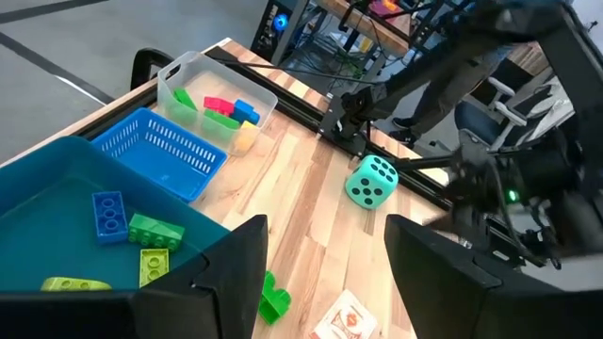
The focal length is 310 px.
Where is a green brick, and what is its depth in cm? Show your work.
Location: (157, 234)
Edge pixels: (129, 226), (180, 241)
Size in pixels = √((180 - 129)² + (241 - 226)²) = 53 px
Real size ≈ 6.2 cm
Distance = focal length × real size / size in pixels = 310 × 6.2 / 53 = 36.3 cm
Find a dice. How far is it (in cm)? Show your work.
Location: (371, 183)
Edge pixels: (356, 202), (388, 163)
Size in pixels = √((388 - 356)² + (202 - 163)²) = 50 px
Real size ≈ 10.2 cm
Distance = focal length × real size / size in pixels = 310 × 10.2 / 50 = 63.2 cm
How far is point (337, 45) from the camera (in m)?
2.810
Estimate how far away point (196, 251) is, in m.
0.418
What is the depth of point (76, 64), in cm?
165.0
